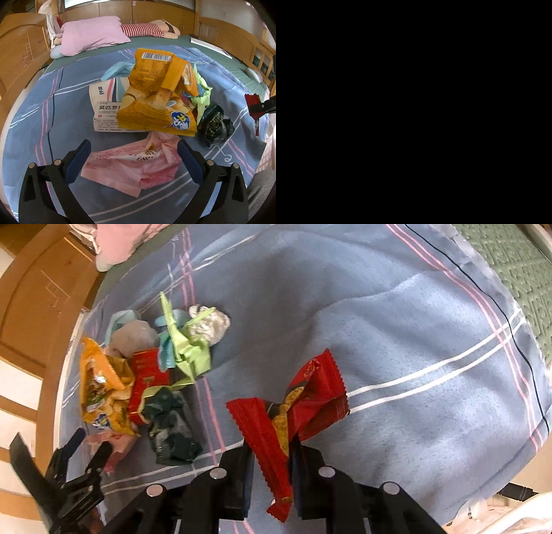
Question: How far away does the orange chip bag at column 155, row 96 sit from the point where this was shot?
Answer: Roughly 11.5 cm

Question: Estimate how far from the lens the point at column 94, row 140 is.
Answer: Roughly 16.6 cm

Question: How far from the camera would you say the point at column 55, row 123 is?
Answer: Roughly 18.8 cm

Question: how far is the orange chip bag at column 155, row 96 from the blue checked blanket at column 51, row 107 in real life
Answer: Roughly 26.6 cm

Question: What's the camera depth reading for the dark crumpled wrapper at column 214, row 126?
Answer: Roughly 13.1 cm

